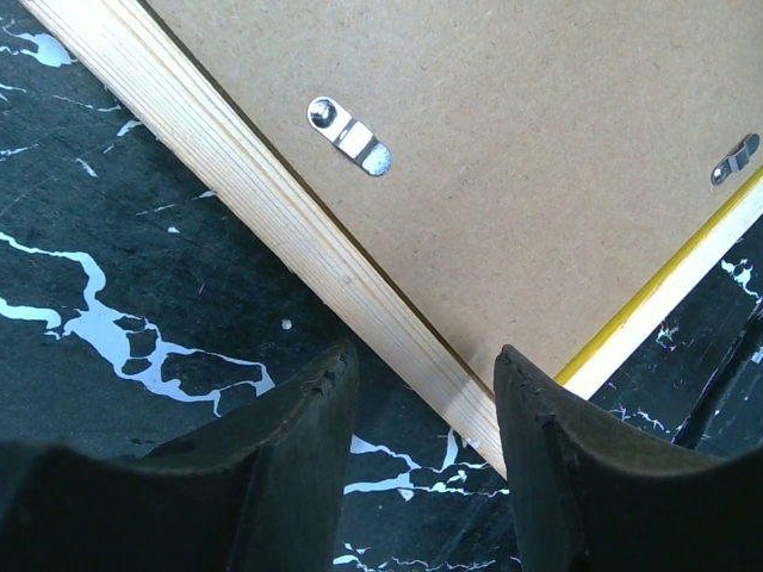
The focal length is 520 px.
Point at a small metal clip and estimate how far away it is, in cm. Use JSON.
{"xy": [330, 119], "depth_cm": 12.2}
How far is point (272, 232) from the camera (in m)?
0.121
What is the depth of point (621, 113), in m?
0.160
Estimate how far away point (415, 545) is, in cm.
20.0
